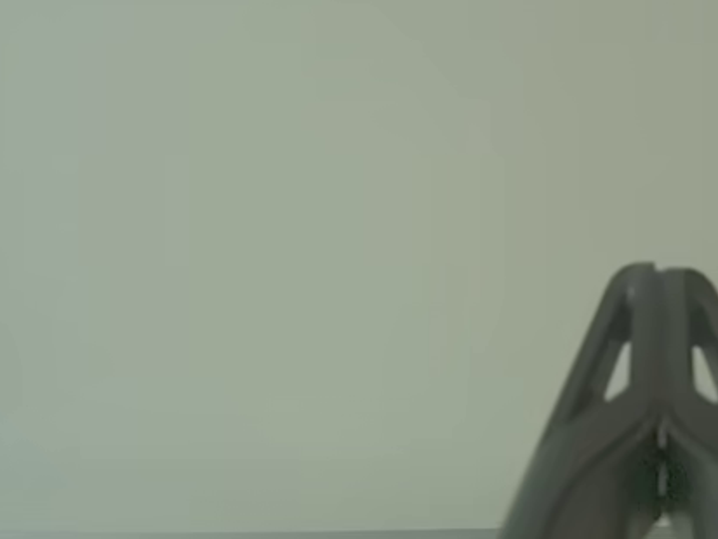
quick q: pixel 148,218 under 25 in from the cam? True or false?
False
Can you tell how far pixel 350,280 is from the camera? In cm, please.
Approximately 92.8 cm.
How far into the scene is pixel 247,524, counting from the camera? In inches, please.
Roughly 46.2 in from the viewpoint.
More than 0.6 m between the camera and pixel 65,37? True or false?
True
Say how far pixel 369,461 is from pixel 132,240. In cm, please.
About 37.4 cm.
